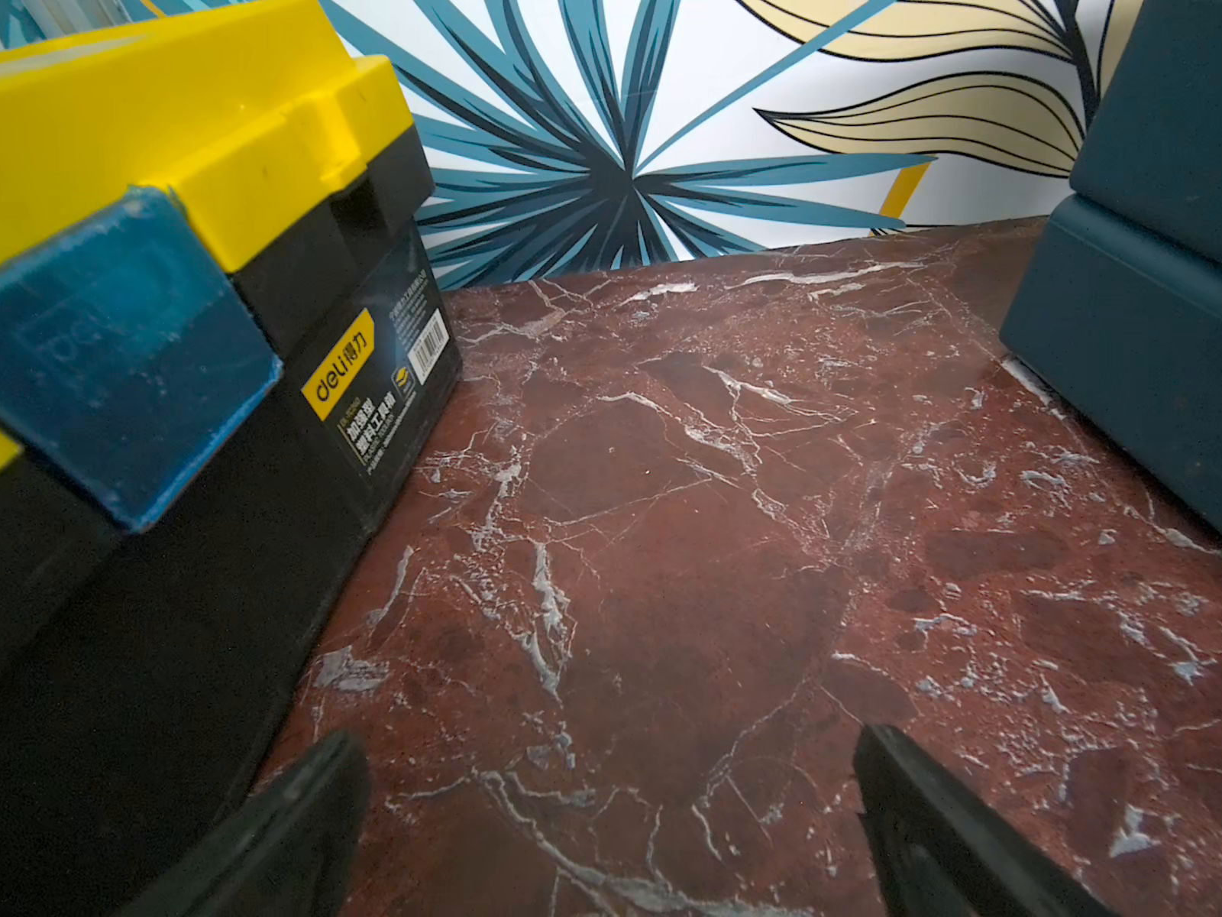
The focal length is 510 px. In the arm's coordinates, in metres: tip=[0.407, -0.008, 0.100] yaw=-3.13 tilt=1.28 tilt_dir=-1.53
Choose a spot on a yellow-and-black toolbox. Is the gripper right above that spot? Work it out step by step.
Yellow-and-black toolbox: pixel (75, 318)
Going straight down, the gripper lands at: (638, 857)
Gap right in the picture ≈ -0.115 m
Gap up in the picture ≈ 0.070 m
Picture right, in the arm's axes = (cos(yaw), sin(yaw)) = (cos(-3.13), sin(-3.13)) = (-1.000, -0.012)
Picture up, in the arm's axes = (-sin(yaw), cos(yaw)) = (0.012, -1.000)
Move = gap right × picture right + gap up × picture up = -0.115 × (-1.000, -0.012) + 0.070 × (0.012, -1.000) = (0.116, -0.069) m
Target = tip + move = (0.407, -0.008) + (0.116, -0.069) = (0.523, -0.077) m
Distance to move = √(0.116² + (-0.069)²) = 0.135 m
Lined up (within 0.02 m)? 0.135 ≥ 0.02, so no
